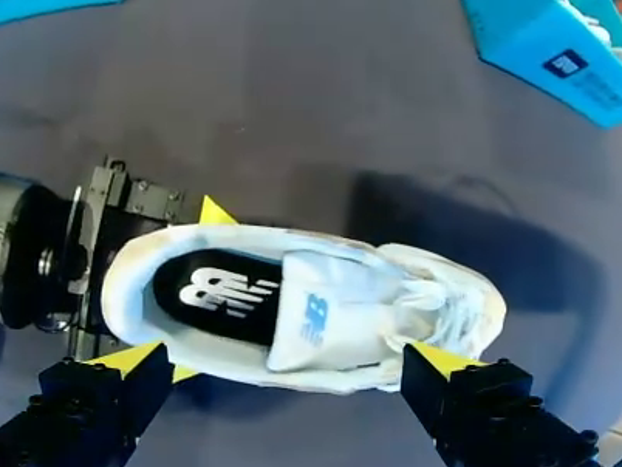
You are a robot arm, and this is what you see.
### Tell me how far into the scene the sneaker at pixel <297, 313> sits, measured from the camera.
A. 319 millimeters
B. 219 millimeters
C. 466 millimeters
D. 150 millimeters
D. 150 millimeters

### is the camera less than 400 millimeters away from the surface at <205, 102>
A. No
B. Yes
B. Yes

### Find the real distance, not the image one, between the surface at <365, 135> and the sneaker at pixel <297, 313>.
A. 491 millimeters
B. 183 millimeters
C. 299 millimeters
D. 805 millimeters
B. 183 millimeters

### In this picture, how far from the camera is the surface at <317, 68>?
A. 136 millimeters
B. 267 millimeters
B. 267 millimeters

